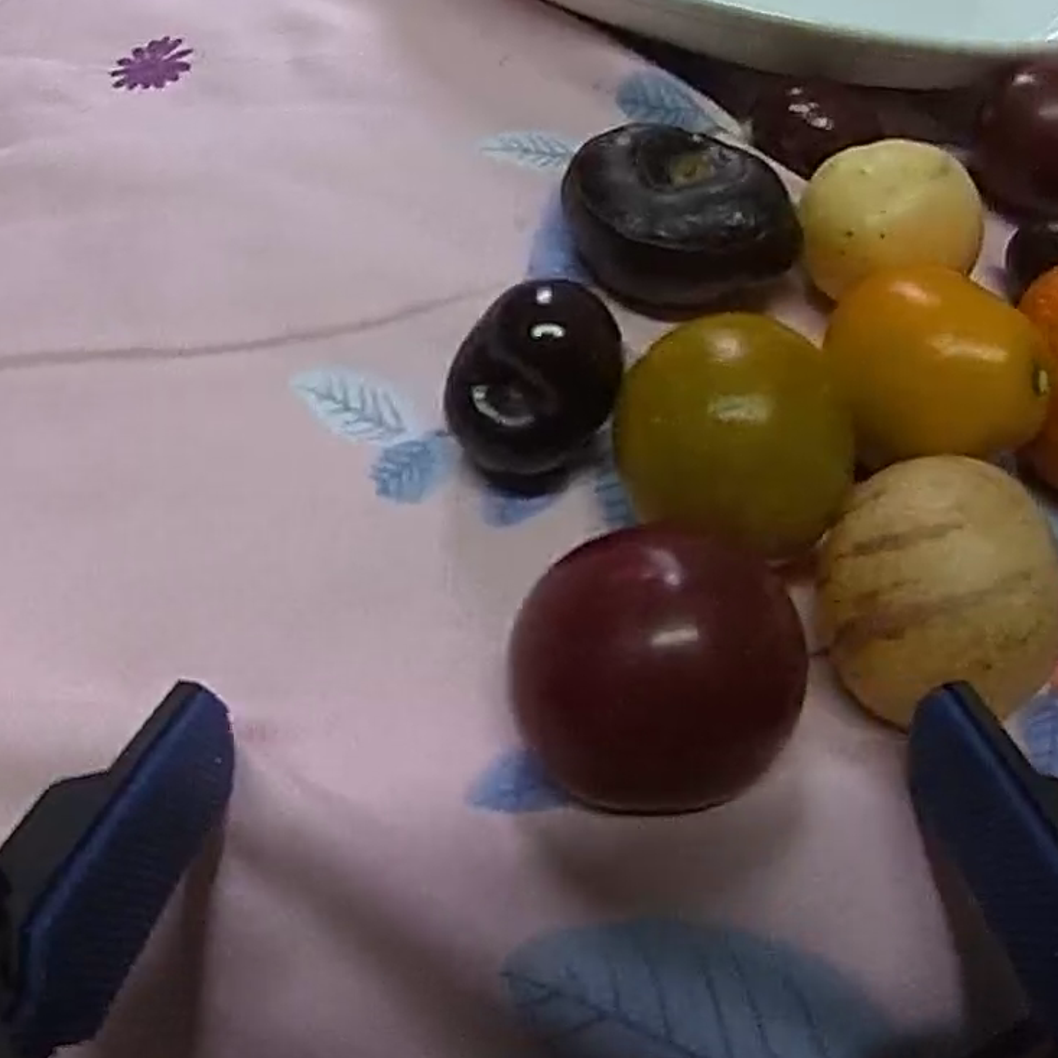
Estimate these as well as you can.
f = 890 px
Side to side, the width of the dark red fruit at 660,654 is about 3.7 cm.
